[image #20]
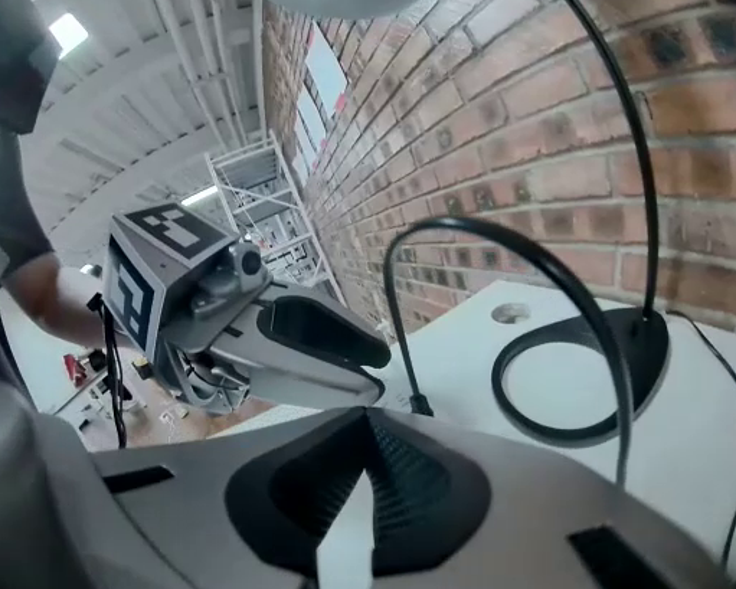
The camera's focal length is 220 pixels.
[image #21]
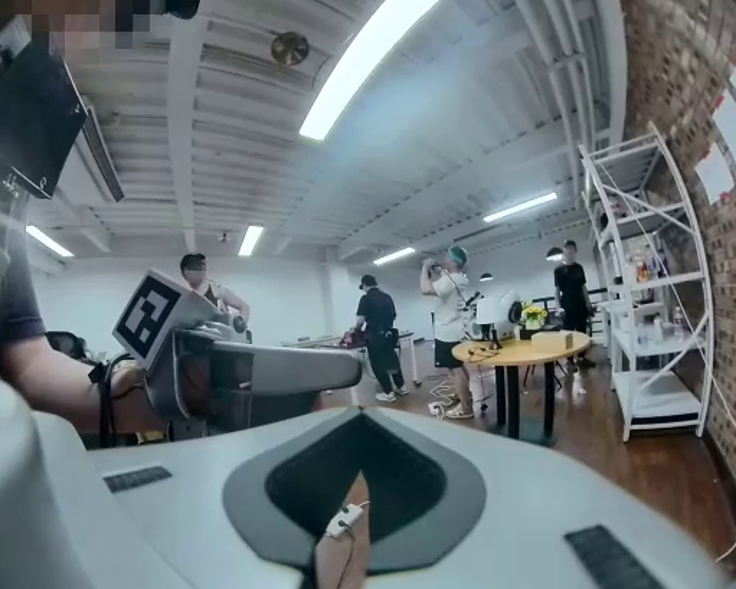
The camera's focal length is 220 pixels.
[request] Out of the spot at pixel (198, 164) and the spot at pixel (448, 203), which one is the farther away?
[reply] The spot at pixel (448, 203).
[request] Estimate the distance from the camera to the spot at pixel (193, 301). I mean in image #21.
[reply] About 4.7 inches.
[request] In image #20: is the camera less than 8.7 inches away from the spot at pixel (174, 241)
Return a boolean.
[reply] True
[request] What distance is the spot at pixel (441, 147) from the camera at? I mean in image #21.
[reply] About 86.8 inches.
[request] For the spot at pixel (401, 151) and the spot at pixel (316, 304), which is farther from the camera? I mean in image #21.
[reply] The spot at pixel (316, 304).
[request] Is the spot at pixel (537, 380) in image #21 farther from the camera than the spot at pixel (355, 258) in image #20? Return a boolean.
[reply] True
